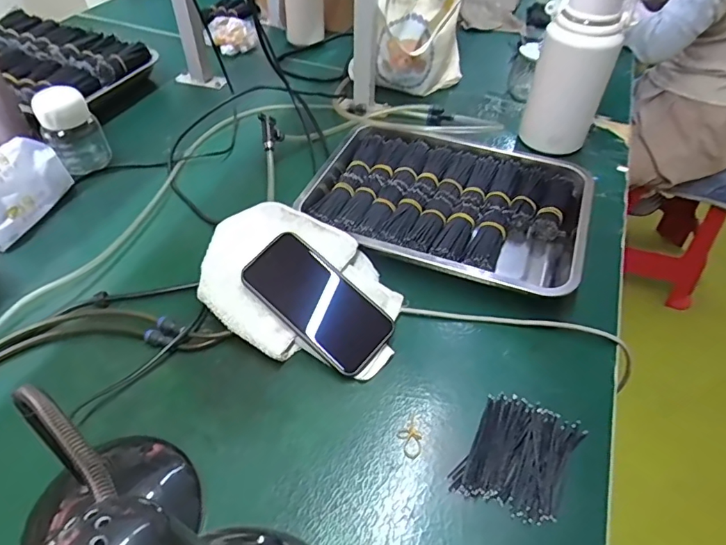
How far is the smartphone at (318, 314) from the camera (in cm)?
51.2
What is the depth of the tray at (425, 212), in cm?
64.5
